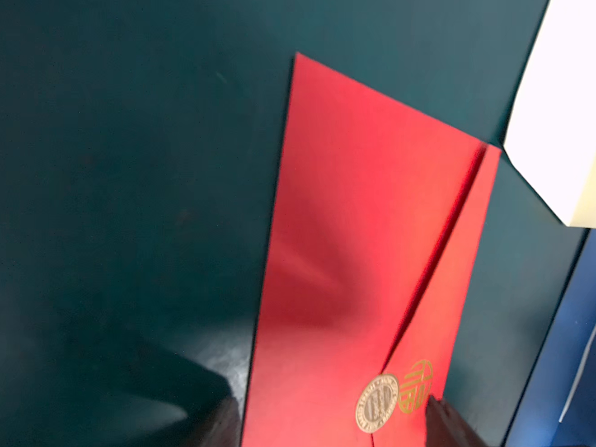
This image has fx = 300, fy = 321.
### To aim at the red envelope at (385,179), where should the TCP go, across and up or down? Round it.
Shift 0.02 metres to the right and 0.06 metres up.

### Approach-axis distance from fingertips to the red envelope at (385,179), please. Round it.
Estimated 0.05 metres.

